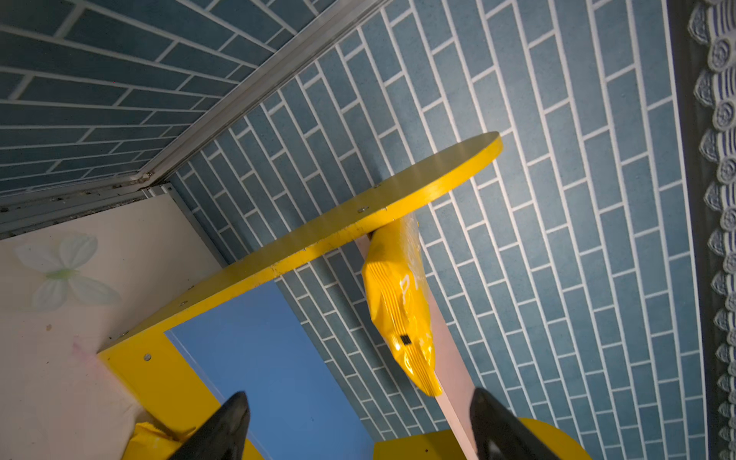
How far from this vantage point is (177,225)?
0.525 m

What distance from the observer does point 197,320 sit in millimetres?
337

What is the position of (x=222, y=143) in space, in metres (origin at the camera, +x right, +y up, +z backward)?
(-0.270, 0.201, -0.513)

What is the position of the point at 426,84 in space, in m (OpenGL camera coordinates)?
(0.109, 0.251, -0.416)

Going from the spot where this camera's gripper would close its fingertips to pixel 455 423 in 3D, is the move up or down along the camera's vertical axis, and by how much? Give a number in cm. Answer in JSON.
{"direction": "down", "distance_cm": 11.9}

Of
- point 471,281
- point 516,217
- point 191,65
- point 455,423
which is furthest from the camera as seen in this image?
point 471,281

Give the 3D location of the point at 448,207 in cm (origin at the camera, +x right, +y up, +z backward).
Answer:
(17.0, 7.5, -48.6)

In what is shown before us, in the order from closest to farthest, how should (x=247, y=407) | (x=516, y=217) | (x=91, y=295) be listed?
(x=247, y=407) < (x=91, y=295) < (x=516, y=217)

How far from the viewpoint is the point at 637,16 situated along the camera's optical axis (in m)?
0.349

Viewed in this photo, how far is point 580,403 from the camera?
607 mm

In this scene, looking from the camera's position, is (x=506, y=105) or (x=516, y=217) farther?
(x=516, y=217)

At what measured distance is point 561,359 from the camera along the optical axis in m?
0.568

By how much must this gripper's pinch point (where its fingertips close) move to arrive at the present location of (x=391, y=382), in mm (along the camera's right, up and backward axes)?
(90, -274, -590)

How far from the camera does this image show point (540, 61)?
382 mm

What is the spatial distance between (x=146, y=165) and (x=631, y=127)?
0.849m

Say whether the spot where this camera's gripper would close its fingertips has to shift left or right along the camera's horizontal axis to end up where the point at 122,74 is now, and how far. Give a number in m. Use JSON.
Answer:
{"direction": "left", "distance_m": 0.252}

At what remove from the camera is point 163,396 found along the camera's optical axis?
389mm

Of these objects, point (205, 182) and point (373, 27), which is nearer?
point (373, 27)

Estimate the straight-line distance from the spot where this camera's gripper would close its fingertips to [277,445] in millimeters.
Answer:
372

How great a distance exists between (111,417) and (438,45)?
0.669 m

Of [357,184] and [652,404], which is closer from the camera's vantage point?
[357,184]

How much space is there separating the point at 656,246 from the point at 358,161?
0.539 metres

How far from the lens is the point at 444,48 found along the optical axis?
394 mm

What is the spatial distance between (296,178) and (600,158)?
1.719 feet

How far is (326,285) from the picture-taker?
60.1 centimetres

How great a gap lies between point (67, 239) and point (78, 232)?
1.8 cm

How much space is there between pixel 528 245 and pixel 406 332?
1.466 ft
